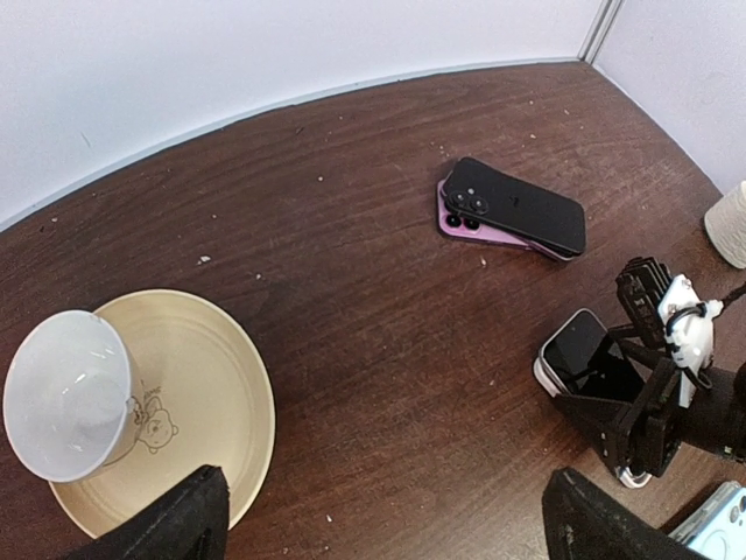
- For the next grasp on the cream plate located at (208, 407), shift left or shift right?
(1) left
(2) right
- 1
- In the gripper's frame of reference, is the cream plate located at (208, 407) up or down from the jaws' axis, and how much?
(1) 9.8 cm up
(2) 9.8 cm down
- 2
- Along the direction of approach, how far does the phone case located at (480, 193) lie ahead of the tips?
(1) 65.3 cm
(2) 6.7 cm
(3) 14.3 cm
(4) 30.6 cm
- 4
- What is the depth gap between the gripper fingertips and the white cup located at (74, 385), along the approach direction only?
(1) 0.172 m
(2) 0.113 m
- 2
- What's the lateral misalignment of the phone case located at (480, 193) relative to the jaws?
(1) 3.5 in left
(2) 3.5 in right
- 2
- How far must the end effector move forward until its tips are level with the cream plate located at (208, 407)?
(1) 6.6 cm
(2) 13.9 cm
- 2
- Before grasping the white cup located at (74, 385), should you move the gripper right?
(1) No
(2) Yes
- 1
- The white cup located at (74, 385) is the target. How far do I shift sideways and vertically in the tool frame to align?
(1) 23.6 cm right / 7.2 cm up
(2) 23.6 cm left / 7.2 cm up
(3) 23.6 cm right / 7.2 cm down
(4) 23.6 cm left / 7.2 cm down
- 4
